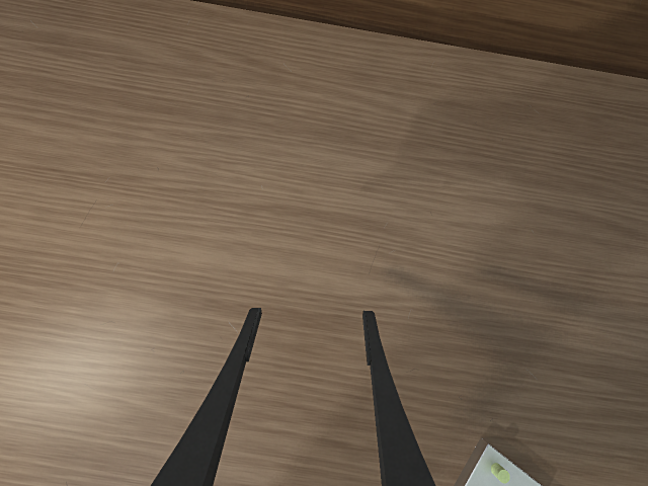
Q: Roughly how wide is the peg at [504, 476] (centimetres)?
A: 0.8
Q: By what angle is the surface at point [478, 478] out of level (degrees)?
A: 0
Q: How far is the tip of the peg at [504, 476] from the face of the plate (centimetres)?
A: 0.8
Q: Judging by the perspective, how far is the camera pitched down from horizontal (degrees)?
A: 79
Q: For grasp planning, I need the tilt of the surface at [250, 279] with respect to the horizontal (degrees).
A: 0
